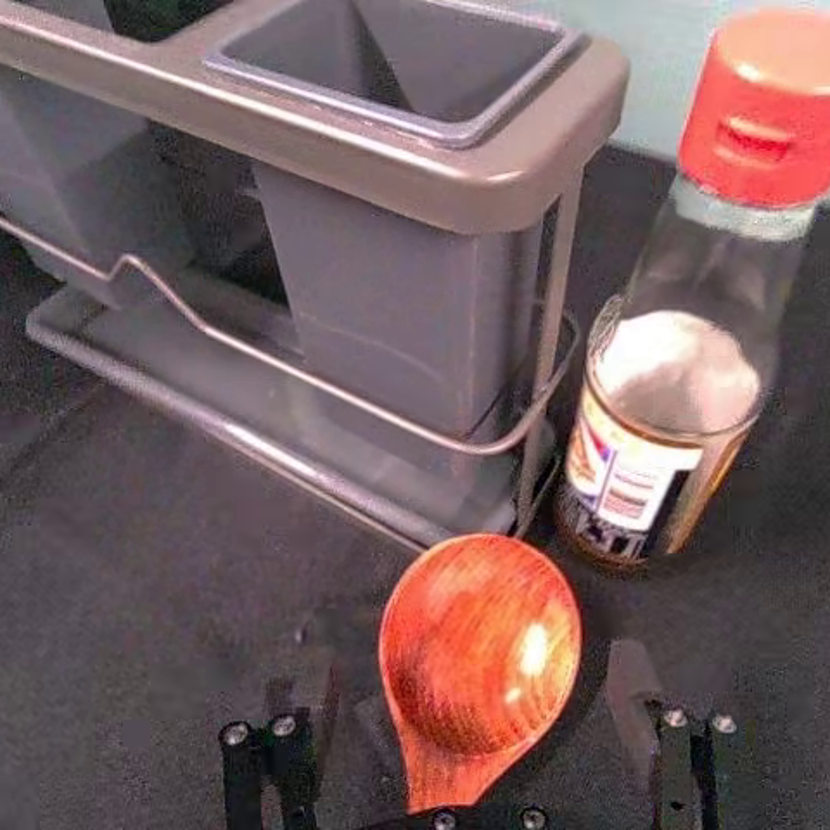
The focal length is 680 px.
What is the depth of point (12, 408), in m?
0.292
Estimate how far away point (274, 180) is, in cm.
15.2
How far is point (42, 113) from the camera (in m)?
0.204
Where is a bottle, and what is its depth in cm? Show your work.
Position in the image: (682, 350)
Edges: (641, 258), (780, 315)
Apparent size = sqrt((780 - 641)^2 + (315 - 258)^2) = 150 px
Real size: about 3.3 cm
Depth = focal length * real size / apparent size = 680 * 3.3 / 150 = 15.0 cm
